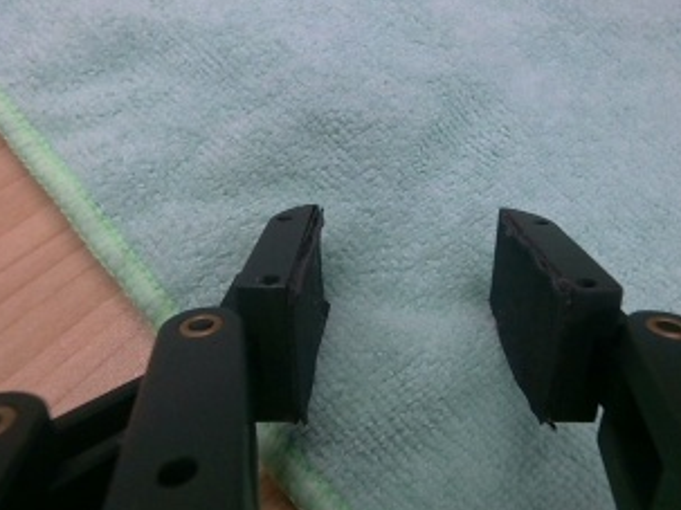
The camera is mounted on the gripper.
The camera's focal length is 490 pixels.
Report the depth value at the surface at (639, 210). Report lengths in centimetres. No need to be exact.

11

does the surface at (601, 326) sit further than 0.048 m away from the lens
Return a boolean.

true

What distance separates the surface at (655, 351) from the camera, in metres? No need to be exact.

0.06

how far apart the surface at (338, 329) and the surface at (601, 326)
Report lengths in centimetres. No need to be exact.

5

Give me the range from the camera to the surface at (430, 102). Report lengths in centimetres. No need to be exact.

12

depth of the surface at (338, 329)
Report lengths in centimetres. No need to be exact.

9

